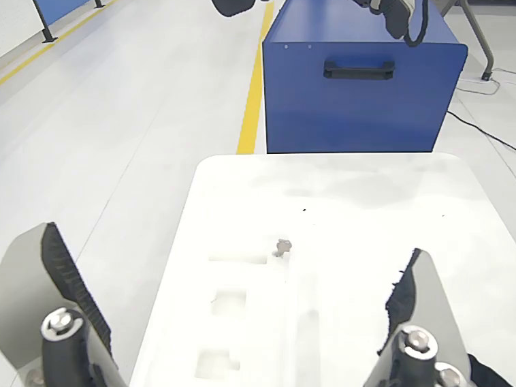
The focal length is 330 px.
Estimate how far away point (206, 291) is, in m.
0.497
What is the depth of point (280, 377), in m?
0.390
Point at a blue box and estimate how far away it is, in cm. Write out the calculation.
Position in the image: (342, 86)
Endpoints: (264, 70), (462, 68)
Apparent size = sqrt((462 - 264)^2 + (70 - 68)^2) = 198 px
Physical size: about 40.2 cm
Distance = focal length * physical size / apparent size = 330 * 40.2 / 198 = 67.0 cm
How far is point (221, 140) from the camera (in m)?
1.923
